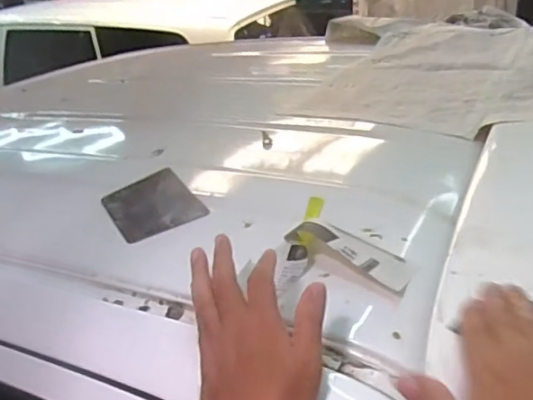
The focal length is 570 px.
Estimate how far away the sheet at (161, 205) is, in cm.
70.1
